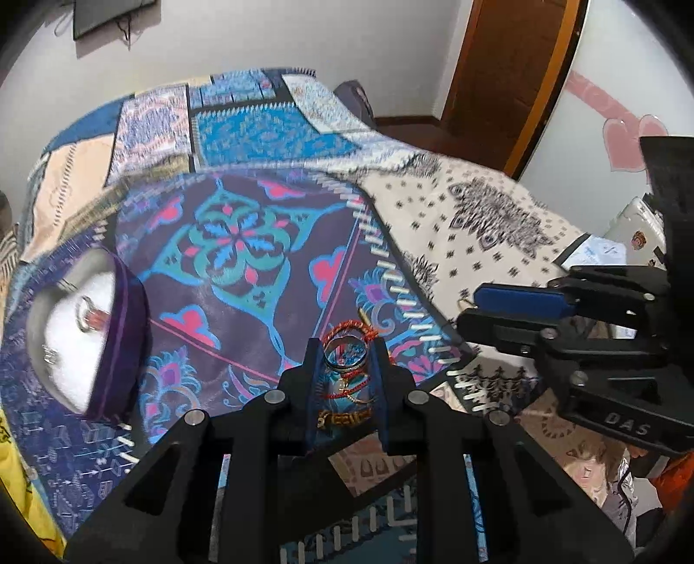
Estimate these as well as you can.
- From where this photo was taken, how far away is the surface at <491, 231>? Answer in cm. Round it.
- 18 cm
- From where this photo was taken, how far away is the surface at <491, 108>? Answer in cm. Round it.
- 135 cm
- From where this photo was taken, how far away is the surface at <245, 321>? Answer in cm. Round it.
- 14 cm
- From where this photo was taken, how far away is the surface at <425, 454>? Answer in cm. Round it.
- 6 cm
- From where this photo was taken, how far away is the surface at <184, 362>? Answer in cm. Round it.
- 12 cm
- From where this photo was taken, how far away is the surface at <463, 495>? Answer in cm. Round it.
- 4 cm
